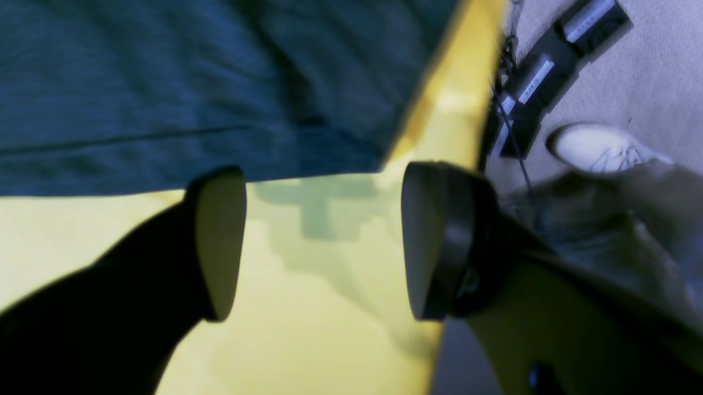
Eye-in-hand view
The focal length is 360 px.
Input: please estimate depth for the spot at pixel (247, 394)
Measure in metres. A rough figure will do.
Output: 0.29 metres
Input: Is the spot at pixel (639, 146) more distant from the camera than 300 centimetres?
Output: no
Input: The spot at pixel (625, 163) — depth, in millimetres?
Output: 1043 millimetres
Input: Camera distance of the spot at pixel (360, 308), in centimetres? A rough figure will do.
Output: 23 centimetres
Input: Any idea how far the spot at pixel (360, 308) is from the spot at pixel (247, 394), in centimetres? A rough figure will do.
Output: 14 centimetres
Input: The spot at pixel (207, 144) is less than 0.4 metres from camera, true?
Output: yes
